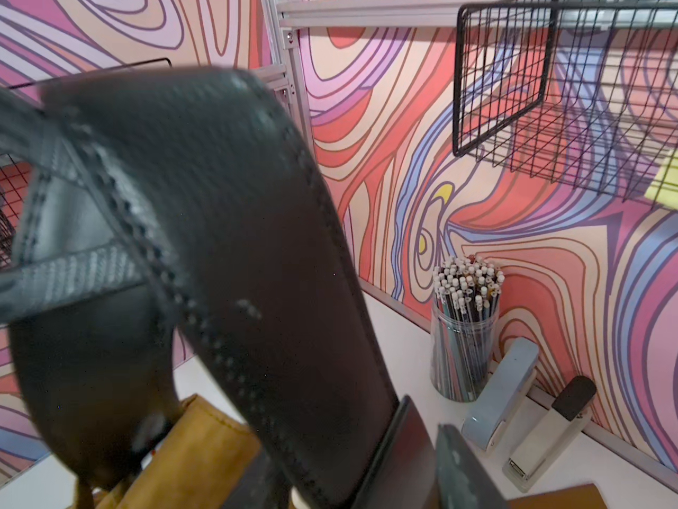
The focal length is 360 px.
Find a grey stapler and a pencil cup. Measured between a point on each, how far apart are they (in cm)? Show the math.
Grey stapler: at (491, 411), depth ≈ 44.8 cm
Pencil cup: at (463, 340), depth ≈ 45.4 cm
Offset across the image ≈ 8.8 cm
Depth offset = 45.4 - 44.8 = 0.6 cm
Straight-line distance = √(offset across the image² + depth offset²) = √(8.8² + 0.6²) = 8.8 cm
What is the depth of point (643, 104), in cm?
32.5
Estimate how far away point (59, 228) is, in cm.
7.9
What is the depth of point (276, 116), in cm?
7.1
